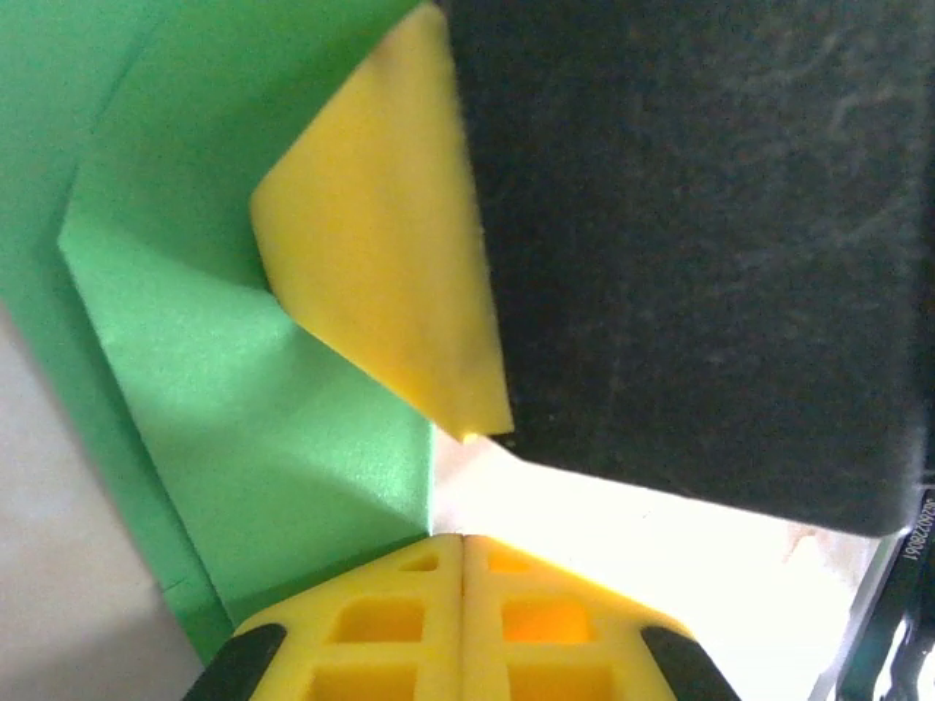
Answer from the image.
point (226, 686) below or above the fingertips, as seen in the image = below
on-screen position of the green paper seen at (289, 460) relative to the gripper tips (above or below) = above
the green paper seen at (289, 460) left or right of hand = left
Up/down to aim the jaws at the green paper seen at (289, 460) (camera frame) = up
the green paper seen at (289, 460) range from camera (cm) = 7.4
